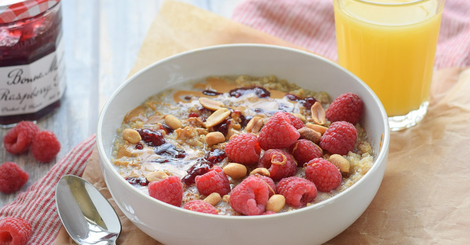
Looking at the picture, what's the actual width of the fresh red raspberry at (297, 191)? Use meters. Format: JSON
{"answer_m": 0.02}
